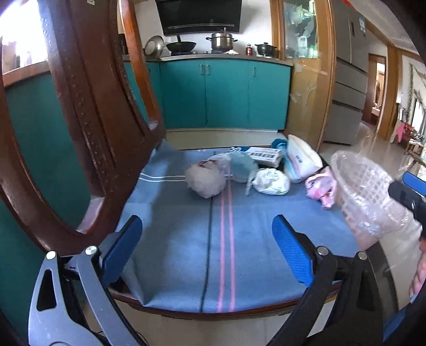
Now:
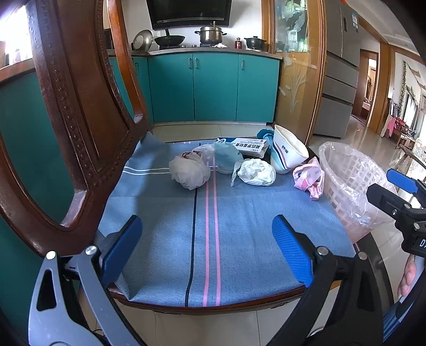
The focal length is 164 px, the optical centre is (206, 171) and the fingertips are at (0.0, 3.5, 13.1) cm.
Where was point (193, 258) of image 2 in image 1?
[208, 265]
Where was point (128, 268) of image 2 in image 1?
[143, 274]
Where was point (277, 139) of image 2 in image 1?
[291, 149]
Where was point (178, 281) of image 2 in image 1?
[192, 287]
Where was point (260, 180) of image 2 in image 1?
[274, 190]
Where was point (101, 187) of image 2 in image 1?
[118, 193]
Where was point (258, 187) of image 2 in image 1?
[272, 197]
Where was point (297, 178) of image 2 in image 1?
[310, 188]
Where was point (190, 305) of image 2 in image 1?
[204, 311]
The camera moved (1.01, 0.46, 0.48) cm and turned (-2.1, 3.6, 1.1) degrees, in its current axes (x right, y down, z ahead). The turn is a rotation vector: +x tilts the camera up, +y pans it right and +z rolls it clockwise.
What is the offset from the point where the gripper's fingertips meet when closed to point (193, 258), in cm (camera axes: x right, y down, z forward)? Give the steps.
In image 1: (208, 265)
Lens distortion: too large to triangulate
Estimated depth: about 20.1 cm
Right of the camera: about -1.7 cm
Down from the camera: about 11.9 cm
Offset = (right, down, depth) - fingertips = (-1.7, 11.9, 20.1) - (0.0, 3.5, 13.1) = (-1.7, 8.4, 7.0) cm
Would closing now pinch that exact spot? no
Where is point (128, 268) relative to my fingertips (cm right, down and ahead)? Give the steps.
In image 1: (143, 274)
Lens distortion: too large to triangulate
Estimated depth: about 17.7 cm
Right of the camera: about -10.7 cm
Down from the camera: about 13.3 cm
Offset = (right, down, depth) - fingertips = (-10.7, 13.3, 17.7) - (0.0, 3.5, 13.1) = (-10.7, 9.8, 4.6) cm
Would closing now pinch that exact spot? no
